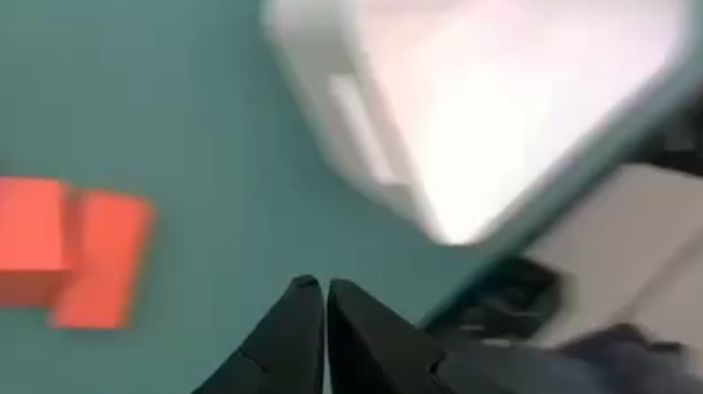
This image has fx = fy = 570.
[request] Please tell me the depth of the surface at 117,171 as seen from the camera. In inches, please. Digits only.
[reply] 9.6
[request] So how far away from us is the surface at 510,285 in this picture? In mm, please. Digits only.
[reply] 396
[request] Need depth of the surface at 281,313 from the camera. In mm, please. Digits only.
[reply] 86
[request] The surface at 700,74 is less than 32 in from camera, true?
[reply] Yep
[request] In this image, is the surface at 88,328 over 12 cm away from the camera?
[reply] Yep
